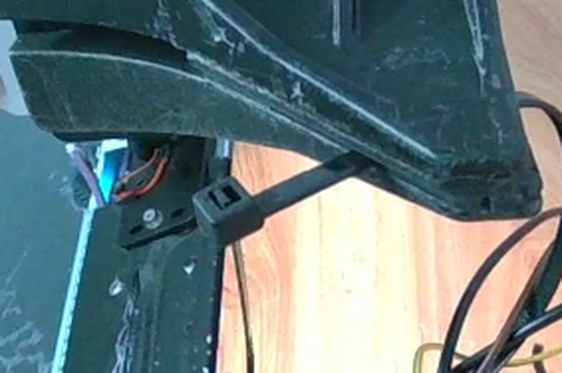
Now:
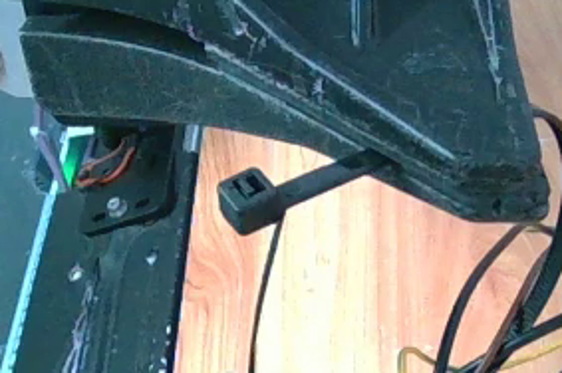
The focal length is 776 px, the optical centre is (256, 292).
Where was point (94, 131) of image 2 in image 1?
[127, 144]
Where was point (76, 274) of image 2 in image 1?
[116, 288]
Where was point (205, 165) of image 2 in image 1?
[238, 170]
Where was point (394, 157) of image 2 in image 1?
[376, 158]
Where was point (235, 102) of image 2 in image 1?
[222, 109]
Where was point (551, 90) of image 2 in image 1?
out of view
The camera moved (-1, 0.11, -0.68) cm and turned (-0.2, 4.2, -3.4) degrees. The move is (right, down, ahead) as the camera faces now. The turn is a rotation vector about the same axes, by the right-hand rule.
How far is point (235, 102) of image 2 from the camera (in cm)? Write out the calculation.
In image 1: (222, 109)
Lens distortion: small
Without the rotation = (222, 109) rotated by (0.2, -4.2, 3.4) degrees = (176, 102)
Shift in x = 176 − 235 = -59 px
Pixels from centre = 176 − 256 = -80 px
Depth = (focal length × move right − pixels from centre × move ahead) / shift = (776 × (-1) − (-80) × (-0.68)) / (-59) = (-776 − 54.4) / (-59) = -830.4 / (-59) = 14.1 cm
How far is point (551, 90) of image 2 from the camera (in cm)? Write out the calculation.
In image 1: out of view, so can't triangulate
Depth by eye ≈ 39.1 cm
